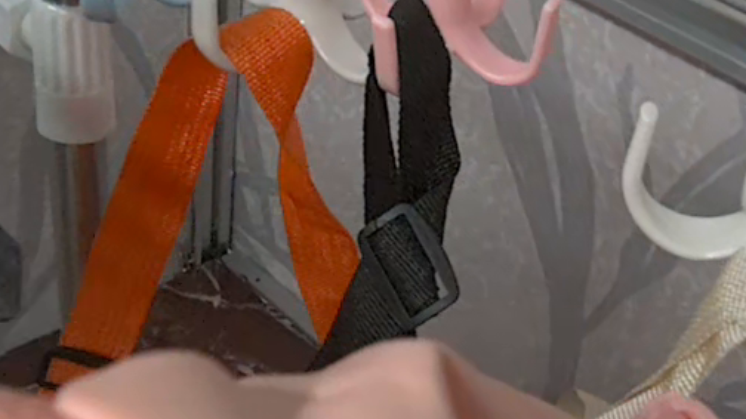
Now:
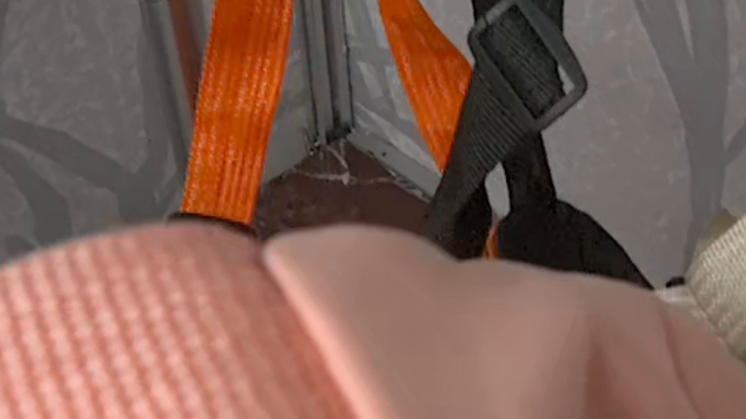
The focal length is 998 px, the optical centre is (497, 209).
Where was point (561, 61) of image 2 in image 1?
[438, 269]
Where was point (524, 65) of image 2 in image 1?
[405, 268]
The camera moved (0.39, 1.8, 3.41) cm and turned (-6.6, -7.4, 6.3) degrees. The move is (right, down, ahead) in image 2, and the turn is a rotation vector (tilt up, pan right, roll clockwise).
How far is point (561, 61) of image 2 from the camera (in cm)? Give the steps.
In image 1: (438, 269)
Lens distortion: small, but non-square pixels can throw off triangulation
Depth ≈ 25.7 cm
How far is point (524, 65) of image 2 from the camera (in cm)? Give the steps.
In image 1: (405, 268)
Lens distortion: small, but non-square pixels can throw off triangulation
Depth ≈ 25.8 cm
